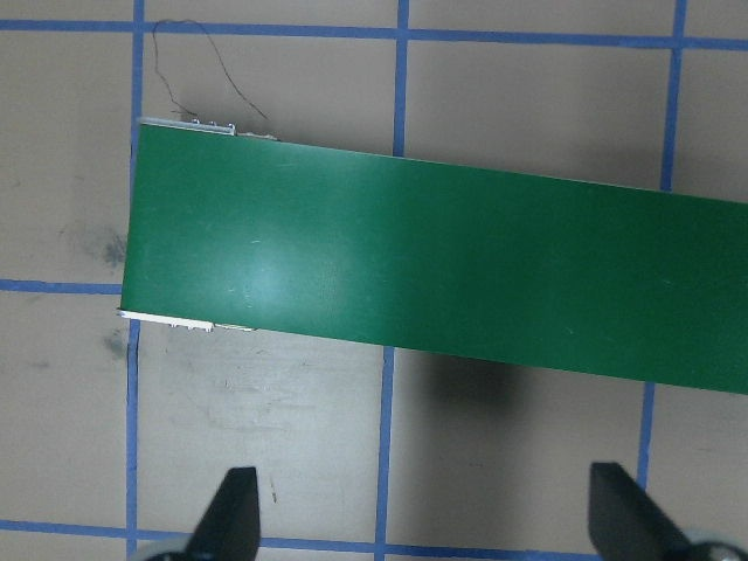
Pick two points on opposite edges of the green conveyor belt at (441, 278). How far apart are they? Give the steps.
Actual size ~ 14.7 cm
Edge pixels: (432, 351), (456, 167)
Apparent size = sqrt((456 - 432)**2 + (351 - 167)**2) = 186 px
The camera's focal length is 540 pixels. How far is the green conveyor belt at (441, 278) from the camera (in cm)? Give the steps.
Depth = focal length * actual size / apparent size = 540 * 14.7 / 186 = 42.7 cm
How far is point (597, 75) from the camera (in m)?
0.485
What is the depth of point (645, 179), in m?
0.489
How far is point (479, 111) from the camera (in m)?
0.490
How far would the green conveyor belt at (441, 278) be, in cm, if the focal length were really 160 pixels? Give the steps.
Depth = focal length * actual size / apparent size = 160 * 14.7 / 186 = 12.6 cm
